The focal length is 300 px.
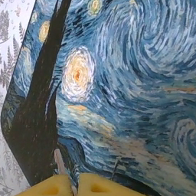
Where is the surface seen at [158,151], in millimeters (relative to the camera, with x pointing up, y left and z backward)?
(-15, -17, -87)

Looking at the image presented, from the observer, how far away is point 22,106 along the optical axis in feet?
0.521

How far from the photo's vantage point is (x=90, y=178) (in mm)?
88

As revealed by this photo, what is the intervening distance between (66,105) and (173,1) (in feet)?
0.196

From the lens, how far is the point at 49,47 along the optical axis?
0.466 ft

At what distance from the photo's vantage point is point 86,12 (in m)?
0.121

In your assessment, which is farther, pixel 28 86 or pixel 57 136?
pixel 28 86

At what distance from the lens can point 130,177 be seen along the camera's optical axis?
0.095 m

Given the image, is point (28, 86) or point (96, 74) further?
point (28, 86)

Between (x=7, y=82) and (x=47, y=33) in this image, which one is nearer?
(x=47, y=33)

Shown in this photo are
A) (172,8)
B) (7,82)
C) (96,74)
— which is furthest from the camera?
(7,82)

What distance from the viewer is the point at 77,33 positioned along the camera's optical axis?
12.5 centimetres

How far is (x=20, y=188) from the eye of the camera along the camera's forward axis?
306 mm

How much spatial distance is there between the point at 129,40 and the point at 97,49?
1.7 cm

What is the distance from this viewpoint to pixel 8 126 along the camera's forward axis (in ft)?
0.559

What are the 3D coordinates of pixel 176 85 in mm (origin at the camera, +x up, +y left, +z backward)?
(4, -22, -86)

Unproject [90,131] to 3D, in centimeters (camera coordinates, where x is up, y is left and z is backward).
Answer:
(-1.2, 0.3, -11.2)

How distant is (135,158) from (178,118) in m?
0.019

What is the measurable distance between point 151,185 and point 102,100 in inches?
1.35

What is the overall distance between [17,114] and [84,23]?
0.223 feet

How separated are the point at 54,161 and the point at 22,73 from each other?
57 millimetres

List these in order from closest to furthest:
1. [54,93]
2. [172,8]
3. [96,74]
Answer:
[172,8], [96,74], [54,93]

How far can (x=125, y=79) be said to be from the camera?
0.331 feet
